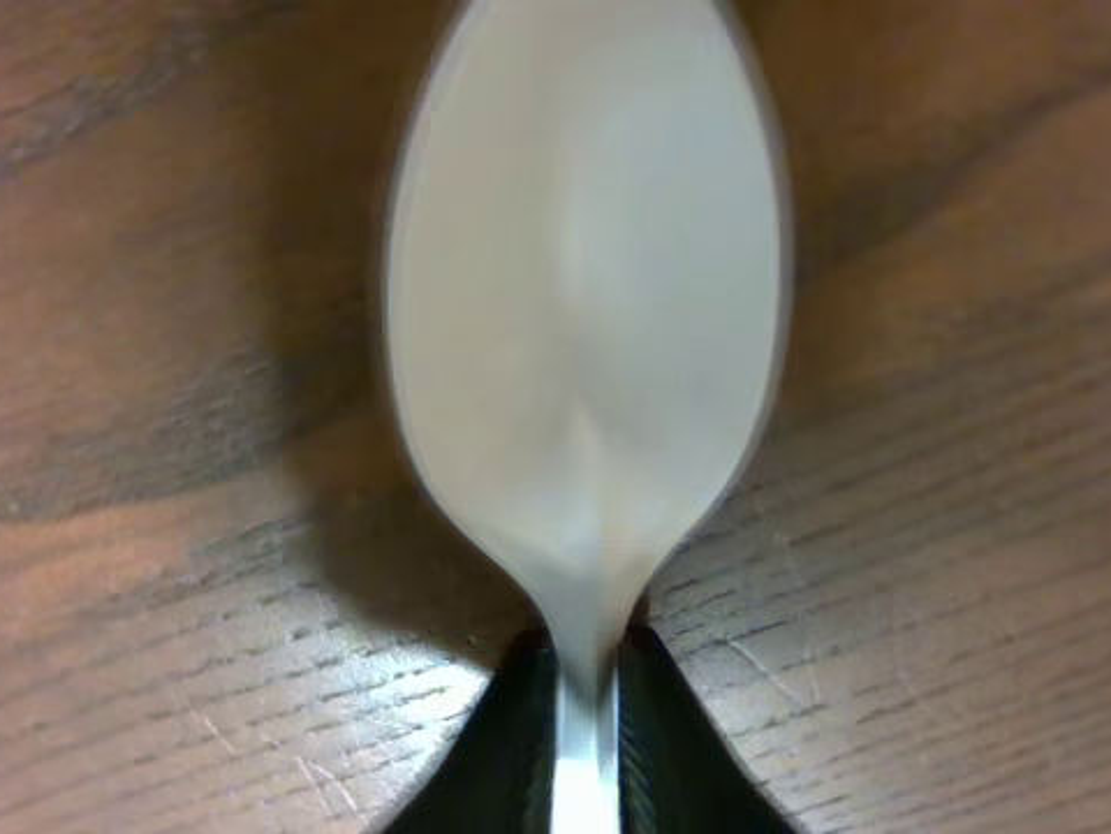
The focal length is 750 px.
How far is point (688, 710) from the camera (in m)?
0.07
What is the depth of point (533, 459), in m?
0.09
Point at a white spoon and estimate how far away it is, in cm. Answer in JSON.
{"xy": [586, 265], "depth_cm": 7.9}
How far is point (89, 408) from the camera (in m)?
0.09
